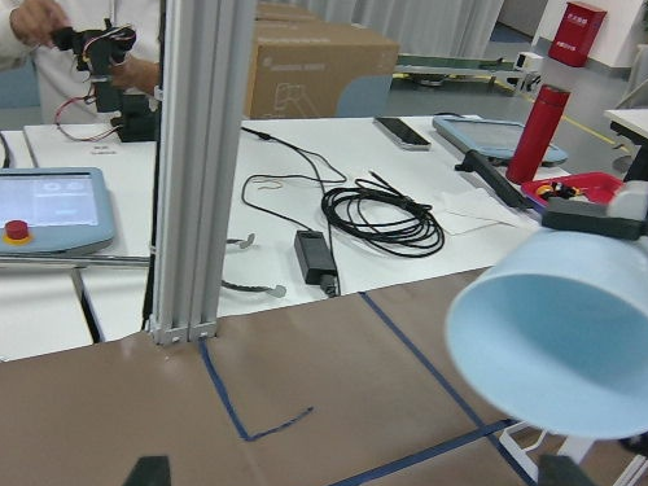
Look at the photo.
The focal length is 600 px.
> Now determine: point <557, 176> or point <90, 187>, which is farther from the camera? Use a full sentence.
Of point <557, 176> and point <90, 187>, the one sitting further away is point <557, 176>.
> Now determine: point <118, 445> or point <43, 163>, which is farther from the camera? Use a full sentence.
Of point <118, 445> and point <43, 163>, the one sitting further away is point <43, 163>.
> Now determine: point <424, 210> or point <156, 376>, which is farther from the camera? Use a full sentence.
Of point <424, 210> and point <156, 376>, the one sitting further away is point <424, 210>.
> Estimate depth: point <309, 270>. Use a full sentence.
The distance from the camera to point <309, 270> is 0.734 m.
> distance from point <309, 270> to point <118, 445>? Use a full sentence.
The straight-line distance between point <309, 270> and point <118, 445> is 0.315 m.
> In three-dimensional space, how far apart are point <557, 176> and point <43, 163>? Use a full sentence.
As the crow flies, point <557, 176> to point <43, 163> is 0.886 m.
